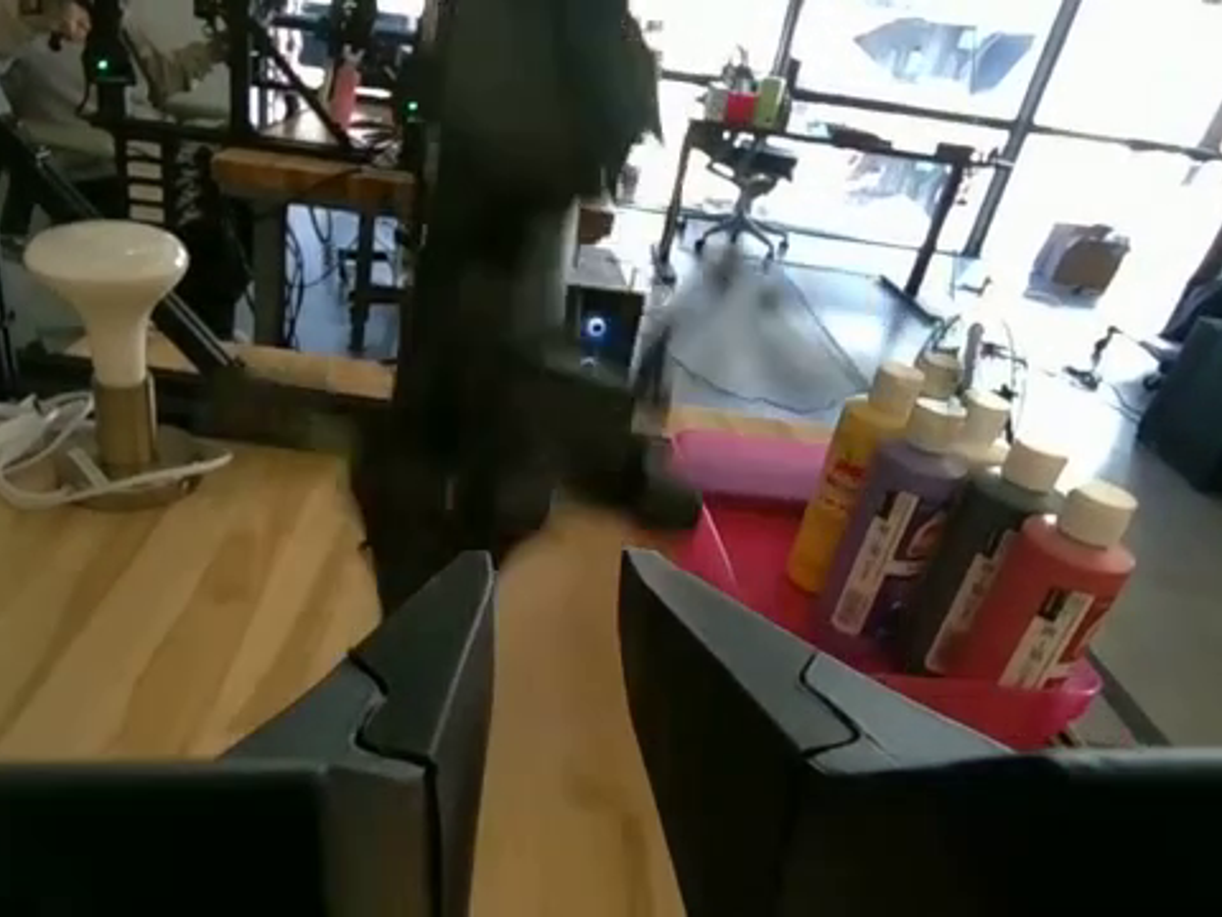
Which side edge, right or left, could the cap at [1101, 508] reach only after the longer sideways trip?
Left

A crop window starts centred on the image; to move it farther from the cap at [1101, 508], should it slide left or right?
Left

